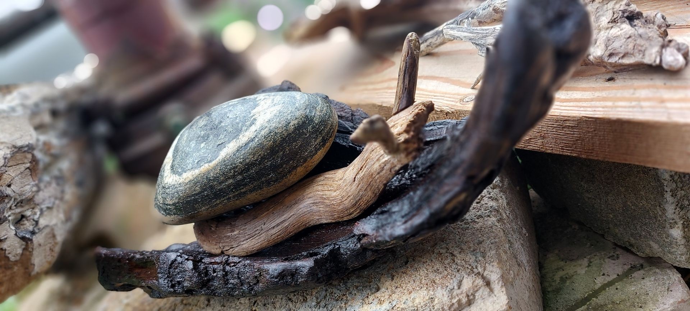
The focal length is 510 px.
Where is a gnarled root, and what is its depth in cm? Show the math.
Position in the image: (324, 188)
Edges: (212, 252), (432, 109)
Apparent size = √((432 - 212)² + (252 - 109)²) = 262 px
Real size ≈ 11.7 cm
Depth = focal length × real size / apparent size = 510 × 11.7 / 262 = 22.8 cm
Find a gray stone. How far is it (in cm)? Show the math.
Position in the image: (243, 154)
Edges: (155, 203), (332, 108)
Apparent size = √((332 - 155)² + (203 - 108)²) = 201 px
Real size ≈ 8.9 cm
Depth = focal length × real size / apparent size = 510 × 8.9 / 201 = 22.6 cm
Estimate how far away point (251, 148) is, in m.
0.218
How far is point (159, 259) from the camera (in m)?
0.250
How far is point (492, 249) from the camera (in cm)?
22.5
